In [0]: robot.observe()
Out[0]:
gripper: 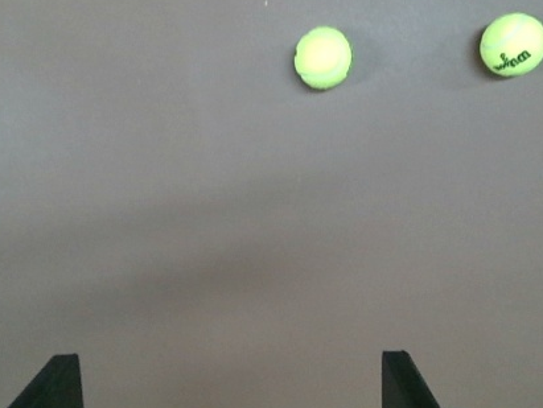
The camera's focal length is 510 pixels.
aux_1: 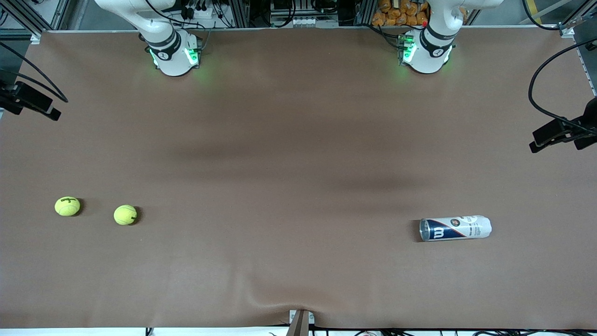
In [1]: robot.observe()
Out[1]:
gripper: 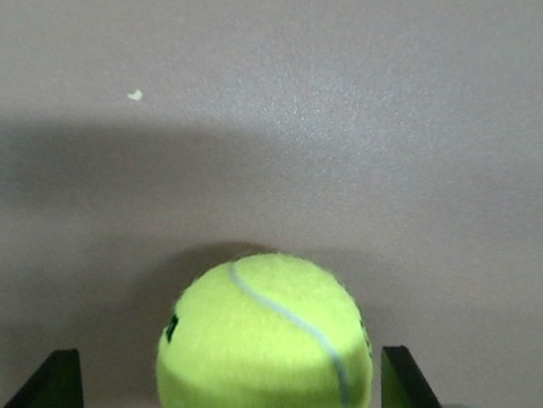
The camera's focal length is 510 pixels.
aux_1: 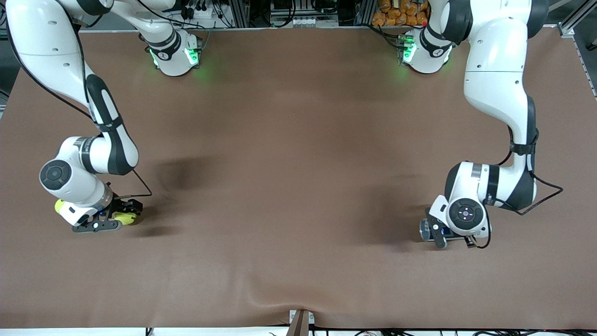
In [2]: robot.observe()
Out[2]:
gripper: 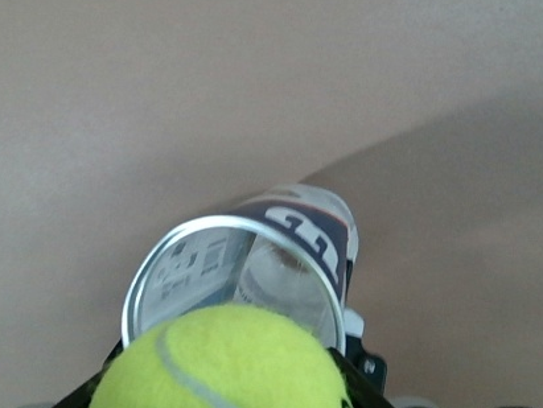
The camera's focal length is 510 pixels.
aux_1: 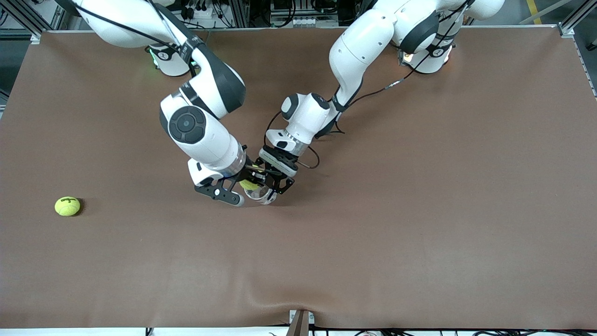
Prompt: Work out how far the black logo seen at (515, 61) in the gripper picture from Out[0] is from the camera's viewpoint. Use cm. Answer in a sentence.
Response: From the lens, the black logo seen at (515, 61) in the gripper picture from Out[0] is about 55.0 cm away.

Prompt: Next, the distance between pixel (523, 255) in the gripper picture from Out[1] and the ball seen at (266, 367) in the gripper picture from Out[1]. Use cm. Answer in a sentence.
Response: The straight-line distance between pixel (523, 255) in the gripper picture from Out[1] and the ball seen at (266, 367) in the gripper picture from Out[1] is 12.3 cm.

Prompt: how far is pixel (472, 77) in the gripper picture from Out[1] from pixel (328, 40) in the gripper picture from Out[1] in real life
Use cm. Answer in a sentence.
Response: The actual distance between pixel (328, 40) in the gripper picture from Out[1] and pixel (472, 77) in the gripper picture from Out[1] is close to 5.7 cm.

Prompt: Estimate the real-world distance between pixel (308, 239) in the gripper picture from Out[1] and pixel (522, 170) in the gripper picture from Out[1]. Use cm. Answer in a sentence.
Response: Between pixel (308, 239) in the gripper picture from Out[1] and pixel (522, 170) in the gripper picture from Out[1], the distance is 8.7 cm.

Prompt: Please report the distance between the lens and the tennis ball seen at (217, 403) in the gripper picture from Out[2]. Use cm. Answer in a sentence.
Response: Seen from the camera, the tennis ball seen at (217, 403) in the gripper picture from Out[2] lies at a depth of 9.6 cm.

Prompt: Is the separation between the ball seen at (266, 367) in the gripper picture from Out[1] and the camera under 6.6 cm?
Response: no

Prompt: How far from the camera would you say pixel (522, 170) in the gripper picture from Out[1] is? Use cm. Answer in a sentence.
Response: The z-distance from the camera to pixel (522, 170) in the gripper picture from Out[1] is 19.7 cm.

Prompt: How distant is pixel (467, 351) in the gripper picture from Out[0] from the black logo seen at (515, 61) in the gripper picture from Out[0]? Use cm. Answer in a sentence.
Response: Between the black logo seen at (515, 61) in the gripper picture from Out[0] and pixel (467, 351) in the gripper picture from Out[0], the distance is 36.8 cm.

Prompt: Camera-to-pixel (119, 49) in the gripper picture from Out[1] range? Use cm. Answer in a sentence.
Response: Pixel (119, 49) in the gripper picture from Out[1] appears at a camera distance of 17.6 cm.

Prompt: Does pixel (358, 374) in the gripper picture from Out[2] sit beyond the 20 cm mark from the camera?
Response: no

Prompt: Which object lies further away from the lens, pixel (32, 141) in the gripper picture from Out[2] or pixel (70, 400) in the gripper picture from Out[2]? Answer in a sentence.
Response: Between pixel (32, 141) in the gripper picture from Out[2] and pixel (70, 400) in the gripper picture from Out[2], the object deeper in the scene is pixel (32, 141) in the gripper picture from Out[2].

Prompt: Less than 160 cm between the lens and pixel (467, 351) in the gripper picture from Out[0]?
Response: yes

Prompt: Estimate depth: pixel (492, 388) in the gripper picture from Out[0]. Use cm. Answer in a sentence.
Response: The camera's distance to pixel (492, 388) in the gripper picture from Out[0] comes out to 67.9 cm.

